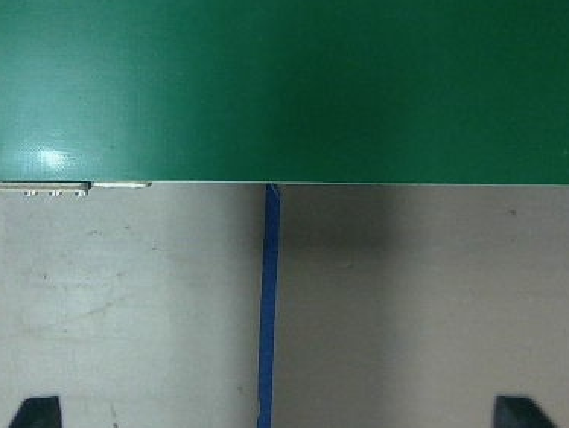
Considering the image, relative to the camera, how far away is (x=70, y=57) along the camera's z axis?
370 mm

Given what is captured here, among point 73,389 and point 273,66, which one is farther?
point 73,389

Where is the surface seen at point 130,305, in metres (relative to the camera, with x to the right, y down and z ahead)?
(-0.104, 0.061, 0.475)

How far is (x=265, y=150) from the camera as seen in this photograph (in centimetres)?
39.1

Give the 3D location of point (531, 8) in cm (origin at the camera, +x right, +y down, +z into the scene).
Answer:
(13.4, -11.2, 38.8)

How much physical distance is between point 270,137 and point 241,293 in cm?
13.3

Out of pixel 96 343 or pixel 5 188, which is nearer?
pixel 5 188

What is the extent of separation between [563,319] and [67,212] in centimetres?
34.3

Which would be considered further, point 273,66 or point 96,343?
point 96,343

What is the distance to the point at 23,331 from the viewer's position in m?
0.472

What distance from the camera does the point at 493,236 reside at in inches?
19.19

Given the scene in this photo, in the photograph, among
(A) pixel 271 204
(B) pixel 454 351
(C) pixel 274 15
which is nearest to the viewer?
(C) pixel 274 15

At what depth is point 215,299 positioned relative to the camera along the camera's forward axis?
18.87 inches

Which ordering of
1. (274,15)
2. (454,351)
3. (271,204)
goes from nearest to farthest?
(274,15)
(271,204)
(454,351)

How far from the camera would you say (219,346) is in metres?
0.487

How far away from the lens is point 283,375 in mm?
495

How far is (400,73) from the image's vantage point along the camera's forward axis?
0.389 meters

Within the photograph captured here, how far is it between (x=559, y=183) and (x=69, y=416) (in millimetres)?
349

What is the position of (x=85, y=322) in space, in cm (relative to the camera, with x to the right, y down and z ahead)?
(-13.4, 7.3, 47.5)

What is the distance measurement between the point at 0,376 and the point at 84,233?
0.116 metres

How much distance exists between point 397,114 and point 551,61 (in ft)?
0.291

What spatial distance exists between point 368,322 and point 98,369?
0.613 feet

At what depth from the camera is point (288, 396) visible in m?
0.499
